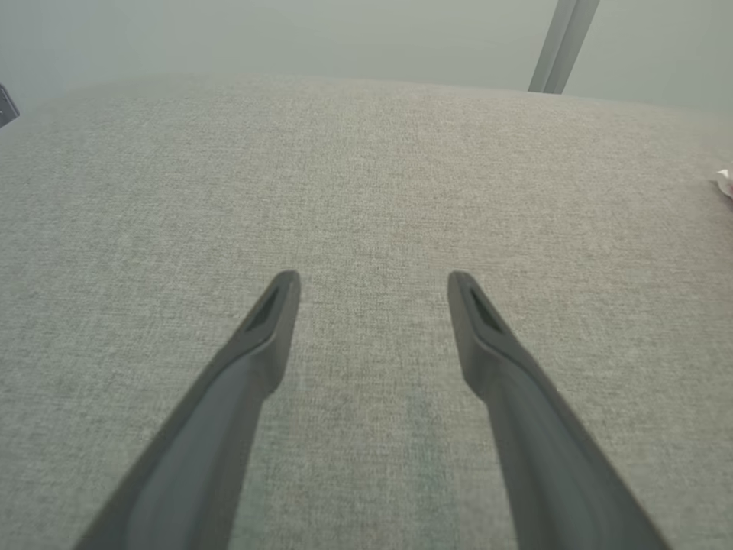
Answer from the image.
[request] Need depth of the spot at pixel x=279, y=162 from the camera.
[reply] Roughly 21.6 cm
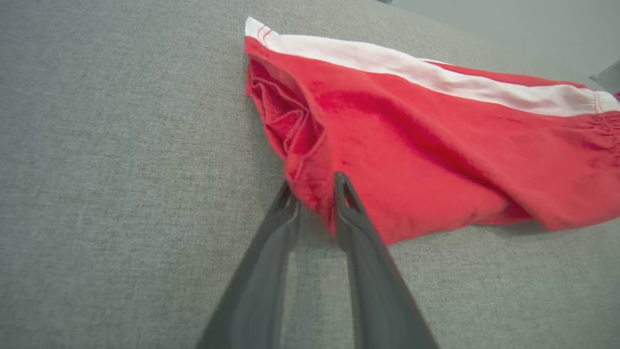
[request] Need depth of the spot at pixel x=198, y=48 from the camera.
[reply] Roughly 16.3 cm
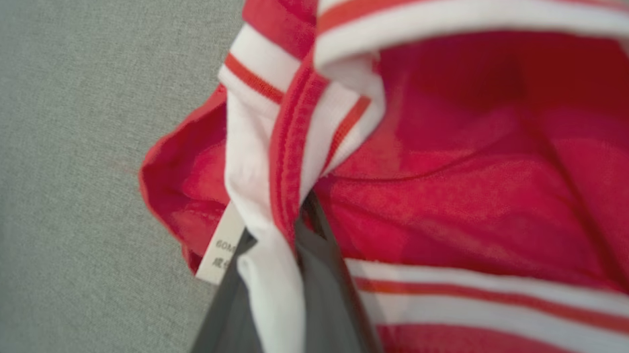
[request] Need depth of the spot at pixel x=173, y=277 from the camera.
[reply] Roughly 15.7 cm
